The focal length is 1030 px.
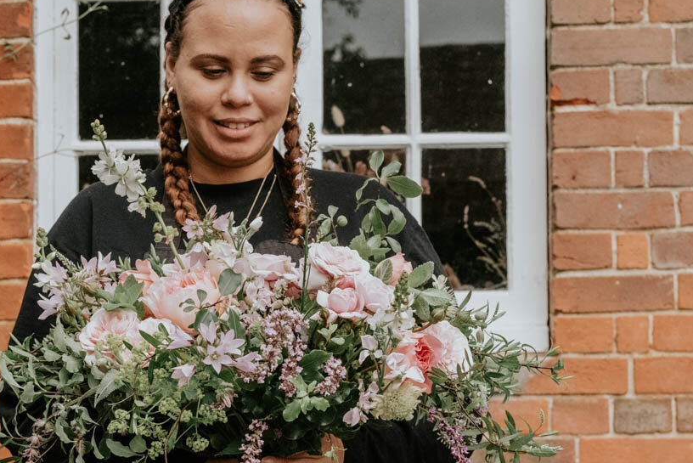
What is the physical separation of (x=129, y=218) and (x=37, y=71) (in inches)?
62.3

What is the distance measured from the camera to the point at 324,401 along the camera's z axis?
4.11ft

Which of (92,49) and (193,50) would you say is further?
(92,49)

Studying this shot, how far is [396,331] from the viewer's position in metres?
1.33

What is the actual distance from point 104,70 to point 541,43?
4.43 ft

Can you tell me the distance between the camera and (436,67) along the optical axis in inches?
128

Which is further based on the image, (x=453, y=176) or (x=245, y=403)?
(x=453, y=176)

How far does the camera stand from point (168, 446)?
49.9 inches

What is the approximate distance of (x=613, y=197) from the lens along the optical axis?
3039mm

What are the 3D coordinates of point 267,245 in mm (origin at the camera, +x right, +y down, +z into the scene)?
(-116, 20, 1523)

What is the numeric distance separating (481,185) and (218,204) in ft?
5.11

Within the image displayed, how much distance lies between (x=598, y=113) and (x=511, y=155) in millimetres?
290

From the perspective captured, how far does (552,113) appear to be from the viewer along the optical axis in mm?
3075

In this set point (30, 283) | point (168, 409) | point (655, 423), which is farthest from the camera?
point (655, 423)

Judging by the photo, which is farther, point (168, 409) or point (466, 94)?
point (466, 94)

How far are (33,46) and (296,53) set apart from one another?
4.96ft

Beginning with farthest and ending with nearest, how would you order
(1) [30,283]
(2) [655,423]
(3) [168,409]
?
(2) [655,423] > (1) [30,283] > (3) [168,409]

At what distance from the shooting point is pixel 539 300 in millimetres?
3156

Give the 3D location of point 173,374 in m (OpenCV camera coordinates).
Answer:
(-0.21, 0.17, 1.25)

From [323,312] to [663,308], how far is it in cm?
194

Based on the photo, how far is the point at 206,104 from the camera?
1.68 metres

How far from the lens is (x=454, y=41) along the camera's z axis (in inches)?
128

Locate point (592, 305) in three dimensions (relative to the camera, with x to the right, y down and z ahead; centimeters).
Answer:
(70, 21, 302)
